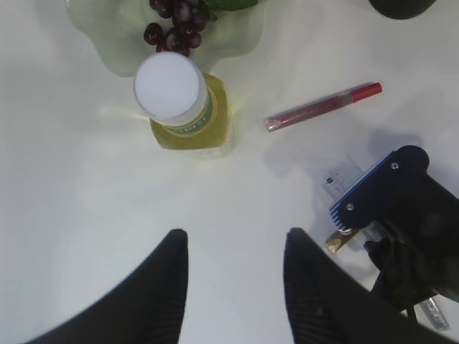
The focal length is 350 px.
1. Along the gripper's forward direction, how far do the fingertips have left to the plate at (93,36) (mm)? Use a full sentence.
Along where the gripper points, the separation between its tips and the plate at (93,36) is 277 mm.
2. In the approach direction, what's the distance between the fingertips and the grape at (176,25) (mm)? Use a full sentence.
The approach depth from the fingertips to the grape at (176,25) is about 302 mm.
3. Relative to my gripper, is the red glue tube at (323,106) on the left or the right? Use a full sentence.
Relative to the end effector, the red glue tube at (323,106) falls on the right.
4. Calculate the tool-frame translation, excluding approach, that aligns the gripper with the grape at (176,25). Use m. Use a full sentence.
The alignment correction needed for the grape at (176,25) in the gripper frame is 0.061 m left and 0.071 m up.
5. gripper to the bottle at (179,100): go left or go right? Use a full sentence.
Relative to the end effector, the bottle at (179,100) falls on the left.
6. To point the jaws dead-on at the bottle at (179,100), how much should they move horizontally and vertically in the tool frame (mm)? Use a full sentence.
The sideways and vertical offset from the gripper's axis to the bottle at (179,100) is 31 mm left and 33 mm up.
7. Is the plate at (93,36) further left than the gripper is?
Yes
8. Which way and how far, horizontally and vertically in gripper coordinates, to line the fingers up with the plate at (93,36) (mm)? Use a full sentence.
The sideways and vertical offset from the gripper's axis to the plate at (93,36) is 141 mm left and 61 mm up.
